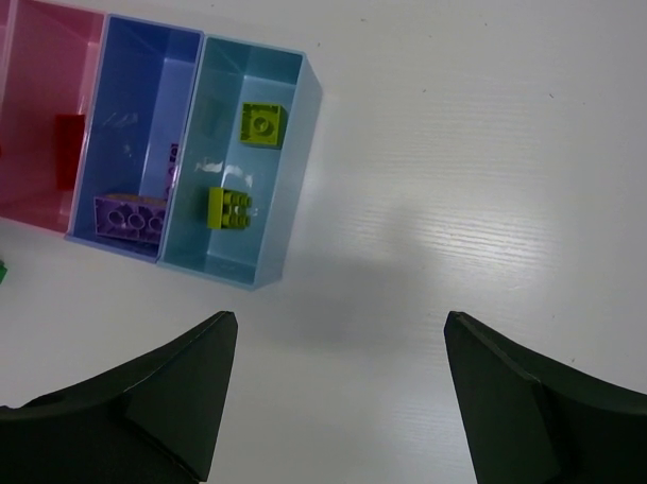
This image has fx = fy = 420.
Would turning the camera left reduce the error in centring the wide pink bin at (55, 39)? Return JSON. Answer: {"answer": "yes"}
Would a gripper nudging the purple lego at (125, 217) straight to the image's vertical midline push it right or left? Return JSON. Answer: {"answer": "right"}
